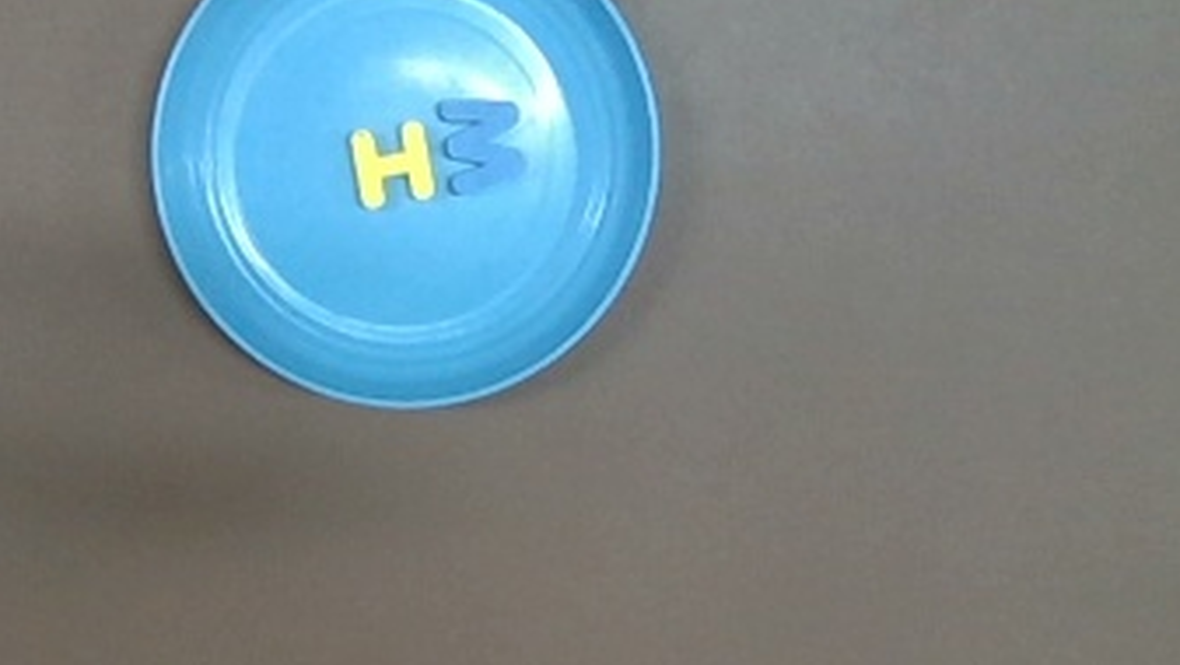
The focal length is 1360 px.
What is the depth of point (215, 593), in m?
0.589
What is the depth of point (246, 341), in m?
0.548
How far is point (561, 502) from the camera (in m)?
0.576
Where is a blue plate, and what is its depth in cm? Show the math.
Pixel: (407, 134)
Opposite edges: (152, 152), (656, 152)
Apparent size = 656 − 152 = 504 px
Real size ≈ 19.8 cm
Depth = focal length × real size / apparent size = 1360 × 19.8 / 504 = 53.4 cm
